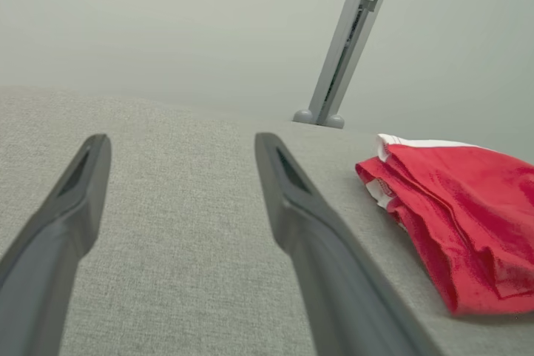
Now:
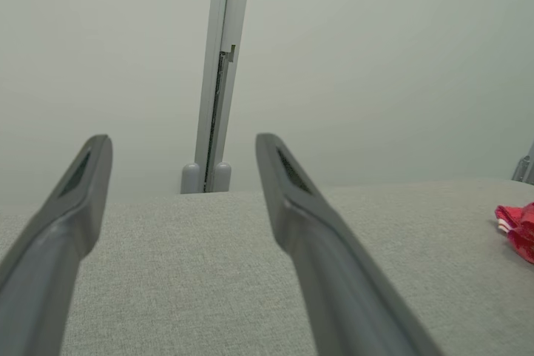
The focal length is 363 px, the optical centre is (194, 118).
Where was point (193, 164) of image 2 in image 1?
[306, 111]
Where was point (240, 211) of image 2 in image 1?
[369, 143]
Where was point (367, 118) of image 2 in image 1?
[508, 98]
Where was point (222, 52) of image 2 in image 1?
[364, 0]
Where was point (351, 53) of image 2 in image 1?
[510, 22]
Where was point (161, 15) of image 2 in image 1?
out of view
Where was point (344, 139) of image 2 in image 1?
[475, 116]
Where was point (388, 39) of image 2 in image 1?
out of view
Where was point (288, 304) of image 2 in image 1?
hidden
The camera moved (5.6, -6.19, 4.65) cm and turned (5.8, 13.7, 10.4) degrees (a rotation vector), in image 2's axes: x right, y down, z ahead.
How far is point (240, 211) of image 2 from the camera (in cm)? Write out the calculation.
Same point in image 1: (369, 143)
Lens distortion: small
With the camera's turn undone = (369, 143) rotated by (-5.8, -13.7, -10.4) degrees = (277, 154)
Shift in y = 154 - 211 = -57 px
Pixels from centre = 154 - 118 = 36 px
Depth = (focal length × move down - pixels from centre × move ahead) / shift = (363 × (-6.19) - 36 × 4.65) / (-57) = (-2246.97 - 167.4) / (-57) = -2414.37 / (-57) = 42.4 cm
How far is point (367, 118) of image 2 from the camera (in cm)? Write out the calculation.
Same point in image 1: (508, 98)
Lens distortion: too large to triangulate
Depth by eye ≈ 85.8 cm
